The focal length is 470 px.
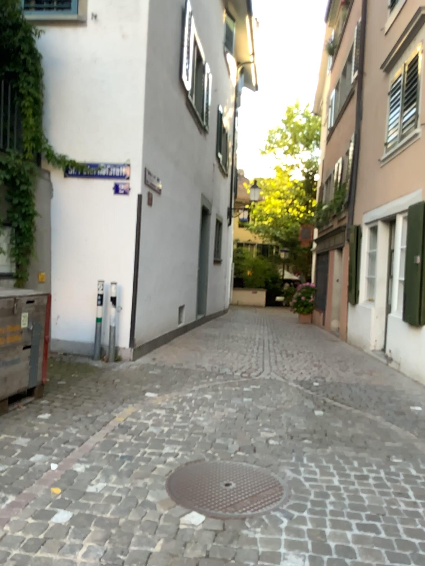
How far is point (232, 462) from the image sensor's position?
305 centimetres

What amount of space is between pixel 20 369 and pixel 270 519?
2460 millimetres

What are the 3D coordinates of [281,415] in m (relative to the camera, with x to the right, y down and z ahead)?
(0.61, 1.21, 4.07)

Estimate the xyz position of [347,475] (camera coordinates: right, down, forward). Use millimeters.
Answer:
(846, 1238, 2906)

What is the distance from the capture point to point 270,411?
4.18 m

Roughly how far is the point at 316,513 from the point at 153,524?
853 millimetres

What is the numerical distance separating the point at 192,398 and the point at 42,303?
1.65 metres

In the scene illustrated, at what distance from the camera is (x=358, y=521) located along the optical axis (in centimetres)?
236

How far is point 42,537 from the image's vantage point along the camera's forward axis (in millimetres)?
2111

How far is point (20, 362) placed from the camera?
152 inches

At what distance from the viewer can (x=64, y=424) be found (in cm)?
355

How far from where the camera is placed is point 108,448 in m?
3.14

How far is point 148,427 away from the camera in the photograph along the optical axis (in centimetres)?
361

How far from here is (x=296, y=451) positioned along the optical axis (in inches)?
129

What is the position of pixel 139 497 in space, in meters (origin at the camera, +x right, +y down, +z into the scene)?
(-0.39, 1.19, 2.51)
